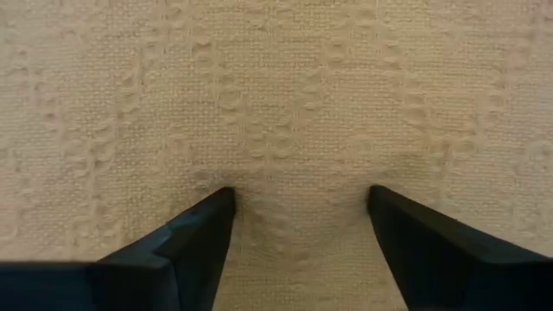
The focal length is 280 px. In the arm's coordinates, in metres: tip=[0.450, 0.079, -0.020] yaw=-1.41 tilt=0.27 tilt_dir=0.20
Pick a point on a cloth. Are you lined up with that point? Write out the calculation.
Cloth: pixel (301, 200)
Spot straight below the gripper: (303, 204)
Error right in the image ≈ -0.001 m
Error up in the image ≈ 0.003 m
Image right, in the arm's axes = (cos(yaw), sin(yaw)) = (cos(-1.41), sin(-1.41)) = (0.160, -0.987)
Image up, in the arm's axes = (-sin(yaw), cos(yaw)) = (0.987, 0.160)
Move = error right × image right + error up × image up = -0.001 × (0.160, -0.987) + 0.003 × (0.987, 0.160) = (0.003, 0.001) m
New position = tip + move = (0.450, 0.079) + (0.003, 0.001) = (0.453, 0.080) m
Distance to move = √(0.003² + 0.001²) = 0.003 m
Lined up (within 0.02 m)? 0.003 < 0.02, so yes
